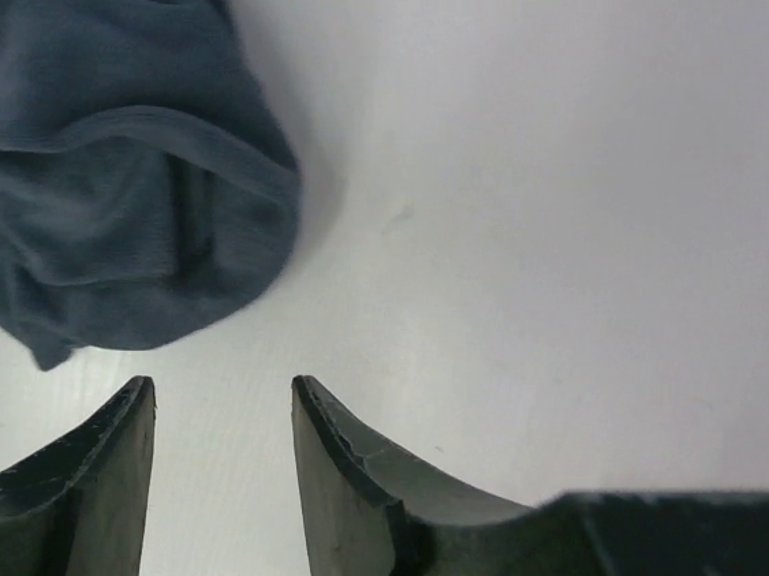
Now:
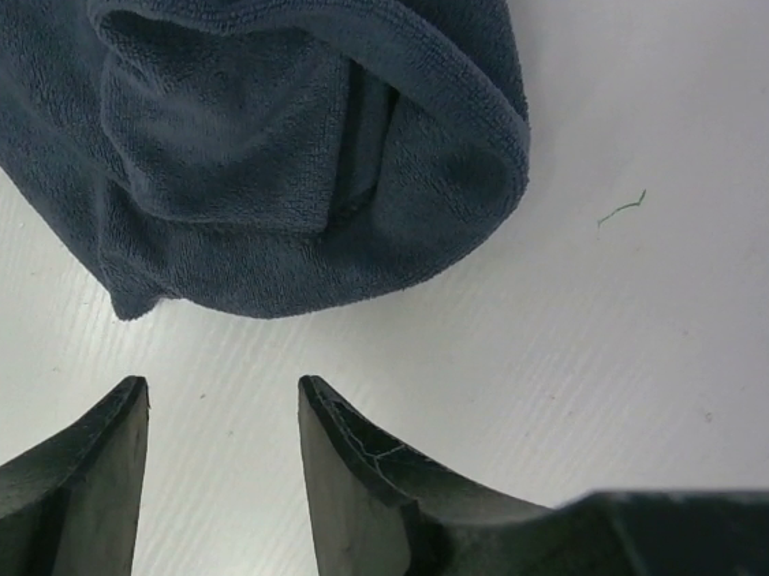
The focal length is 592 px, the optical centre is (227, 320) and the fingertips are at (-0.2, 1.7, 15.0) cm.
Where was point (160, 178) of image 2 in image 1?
[49, 255]
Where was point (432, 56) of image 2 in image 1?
[210, 141]
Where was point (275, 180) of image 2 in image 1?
[132, 243]
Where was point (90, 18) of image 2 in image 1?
out of view
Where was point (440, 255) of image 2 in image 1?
[263, 277]
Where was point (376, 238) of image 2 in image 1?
[219, 272]
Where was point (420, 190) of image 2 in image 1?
[239, 232]
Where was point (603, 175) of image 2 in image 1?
[375, 199]
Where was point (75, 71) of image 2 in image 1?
out of view
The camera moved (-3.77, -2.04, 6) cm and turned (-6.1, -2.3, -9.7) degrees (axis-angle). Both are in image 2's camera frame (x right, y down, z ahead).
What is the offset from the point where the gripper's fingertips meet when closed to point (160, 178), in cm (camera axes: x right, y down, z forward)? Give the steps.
Match in image 1: (49, 255)
Lens distortion: small
Without the rotation = (49, 255) rotated by (6.1, 2.3, 9.7) degrees = (90, 164)
Shift in x = 90 - 160 = -70 px
Pixels from centre = 90 - 227 = -137 px
Depth = (focal length * move right - pixels from centre * move ahead) / shift = (592 * (-3.77) - (-137) * 6) / (-70) = (-2231.84 - (-822)) / (-70) = -1409.84 / (-70) = 20.1 cm
Right of the camera = (x - centre x) * depth / focal length = (160 - 227) * 20.1 / 592 = -2.3 cm
Down from the camera = (y - centre y) * depth / focal length = (178 - 320) * 20.1 / 592 = -4.8 cm
From the fingertips = (right, down, depth) - fingertips = (-2.3, -4.8, 20.1) - (-0.2, 1.7, 15.0) = (-2.1, -6.5, 5.1) cm
Between the fingers? no
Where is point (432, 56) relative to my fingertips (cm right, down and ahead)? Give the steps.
Match in image 1: (210, 141)
Lens distortion: small
Without the rotation = (210, 141) rotated by (6.1, 2.3, 9.7) degrees = (271, 72)
Shift in x = 271 - 432 = -161 px
Pixels from centre = 271 - 227 = 44 px
Depth = (focal length * move right - pixels from centre * move ahead) / shift = (592 * (-3.77) - 44 * 6) / (-161) = (-2231.84 - 264) / (-161) = -2495.84 / (-161) = 15.5 cm
Right of the camera = (x - centre x) * depth / focal length = (432 - 227) * 15.5 / 592 = 5.4 cm
Down from the camera = (y - centre y) * depth / focal length = (56 - 320) * 15.5 / 592 = -6.9 cm
From the fingertips = (right, down, depth) - fingertips = (5.4, -6.9, 15.5) - (-0.2, 1.7, 15.0) = (5.6, -8.6, 0.5) cm
Between the fingers? no
